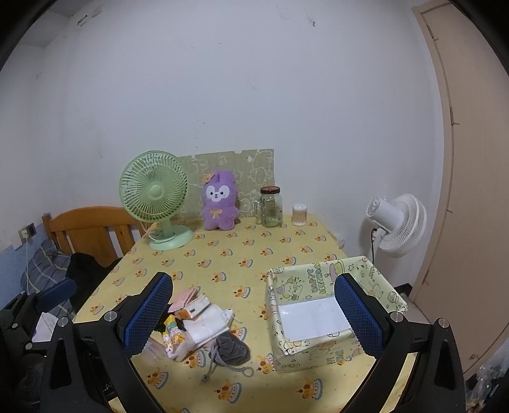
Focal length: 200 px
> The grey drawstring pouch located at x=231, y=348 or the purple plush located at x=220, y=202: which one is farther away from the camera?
the purple plush
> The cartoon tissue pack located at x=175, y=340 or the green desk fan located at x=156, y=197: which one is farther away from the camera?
the green desk fan
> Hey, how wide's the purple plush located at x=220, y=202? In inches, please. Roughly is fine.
about 5 in
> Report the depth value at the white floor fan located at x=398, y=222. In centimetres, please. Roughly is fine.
about 65 cm
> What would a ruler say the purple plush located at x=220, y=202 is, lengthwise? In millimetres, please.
about 223 mm
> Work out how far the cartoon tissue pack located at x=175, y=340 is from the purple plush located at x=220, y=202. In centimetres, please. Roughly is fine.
about 52 cm
